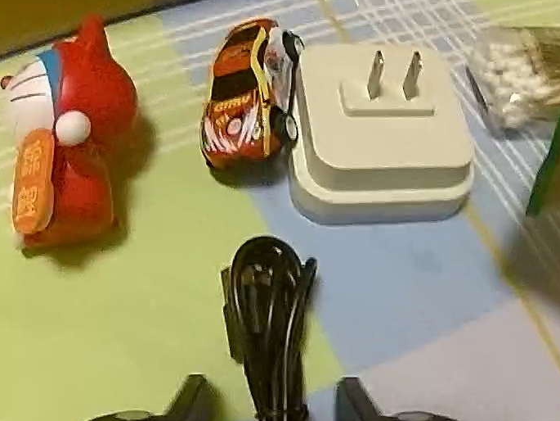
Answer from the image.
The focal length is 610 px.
Would the right arm have the shorter reach to the red figurine, if arms stood at the photo's left and right edges?
=> no
Where would you grab the red figurine, its right or left side, to pull it out toward the nearest side edge of the image?
=> left
